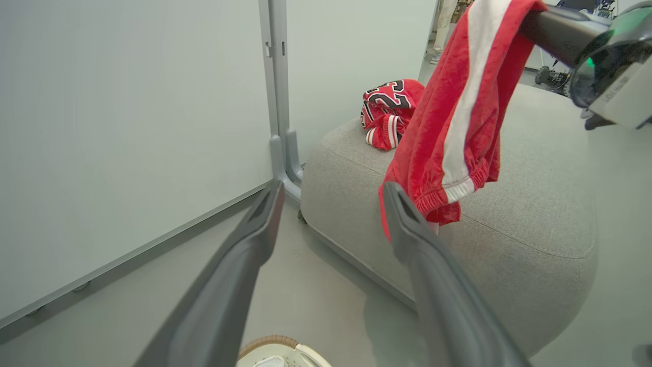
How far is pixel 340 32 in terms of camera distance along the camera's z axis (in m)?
0.828

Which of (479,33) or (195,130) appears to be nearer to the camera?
(479,33)

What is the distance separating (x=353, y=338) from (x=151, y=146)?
0.612 meters

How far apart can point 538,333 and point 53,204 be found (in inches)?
34.31

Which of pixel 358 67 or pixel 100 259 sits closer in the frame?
pixel 100 259

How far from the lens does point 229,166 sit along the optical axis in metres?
0.715

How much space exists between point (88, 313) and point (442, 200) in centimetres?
77.1

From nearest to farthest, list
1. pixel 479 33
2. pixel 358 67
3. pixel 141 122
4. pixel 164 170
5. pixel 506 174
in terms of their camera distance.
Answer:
pixel 479 33, pixel 506 174, pixel 141 122, pixel 164 170, pixel 358 67

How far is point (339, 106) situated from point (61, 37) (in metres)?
0.785

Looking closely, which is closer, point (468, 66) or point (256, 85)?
point (468, 66)

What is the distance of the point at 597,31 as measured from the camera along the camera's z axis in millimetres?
156

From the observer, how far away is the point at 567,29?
167mm

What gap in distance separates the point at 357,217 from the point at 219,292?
46.3 centimetres

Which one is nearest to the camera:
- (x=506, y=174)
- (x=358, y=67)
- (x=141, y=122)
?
(x=506, y=174)

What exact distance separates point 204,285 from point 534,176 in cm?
56.2

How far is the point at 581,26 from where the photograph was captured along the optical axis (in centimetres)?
16.1

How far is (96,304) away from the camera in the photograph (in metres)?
0.544

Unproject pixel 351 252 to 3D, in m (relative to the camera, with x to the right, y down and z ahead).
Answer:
(0.056, 0.178, 0.573)

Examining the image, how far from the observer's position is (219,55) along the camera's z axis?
1.879 feet

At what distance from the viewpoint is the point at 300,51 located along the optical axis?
74.2 cm

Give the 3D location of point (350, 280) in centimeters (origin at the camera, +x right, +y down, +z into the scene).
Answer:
(6.0, 27.6, 64.9)

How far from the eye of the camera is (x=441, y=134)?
207 mm

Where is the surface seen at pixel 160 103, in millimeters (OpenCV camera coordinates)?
(-355, -153, 518)
